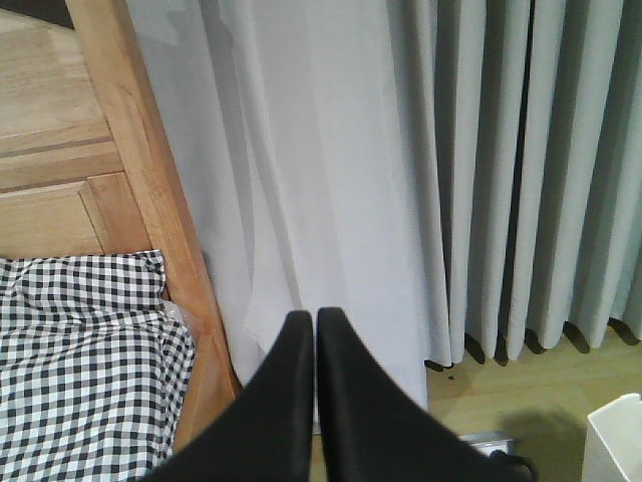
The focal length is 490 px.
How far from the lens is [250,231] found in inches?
37.76

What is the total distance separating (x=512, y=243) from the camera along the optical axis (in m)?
1.114

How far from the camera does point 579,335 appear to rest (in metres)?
1.330

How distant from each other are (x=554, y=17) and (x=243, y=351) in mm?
838

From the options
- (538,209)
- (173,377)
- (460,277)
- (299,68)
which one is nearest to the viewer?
(173,377)

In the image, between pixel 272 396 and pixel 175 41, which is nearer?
pixel 272 396

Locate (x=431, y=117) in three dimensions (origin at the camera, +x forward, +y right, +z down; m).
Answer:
(0.942, 0.229, -0.191)

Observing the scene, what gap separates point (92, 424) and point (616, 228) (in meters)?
1.074

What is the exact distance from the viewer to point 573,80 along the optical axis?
96.3cm

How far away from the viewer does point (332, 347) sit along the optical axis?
97 mm

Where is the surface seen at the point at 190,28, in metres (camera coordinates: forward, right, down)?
(0.831, -0.198, -0.316)

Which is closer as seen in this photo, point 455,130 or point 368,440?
point 368,440

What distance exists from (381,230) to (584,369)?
0.710 m

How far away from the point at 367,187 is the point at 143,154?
390 mm

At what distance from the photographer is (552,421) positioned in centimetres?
113.4

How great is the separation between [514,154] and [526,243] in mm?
212

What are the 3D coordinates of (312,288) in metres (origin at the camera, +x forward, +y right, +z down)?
(0.944, 0.005, 0.131)

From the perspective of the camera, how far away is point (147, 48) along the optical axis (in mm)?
827

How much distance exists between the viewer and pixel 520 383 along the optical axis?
1235 mm

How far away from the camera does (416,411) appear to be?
0.250 feet

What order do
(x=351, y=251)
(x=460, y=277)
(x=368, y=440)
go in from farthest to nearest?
1. (x=460, y=277)
2. (x=351, y=251)
3. (x=368, y=440)

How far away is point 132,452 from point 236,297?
0.398 meters
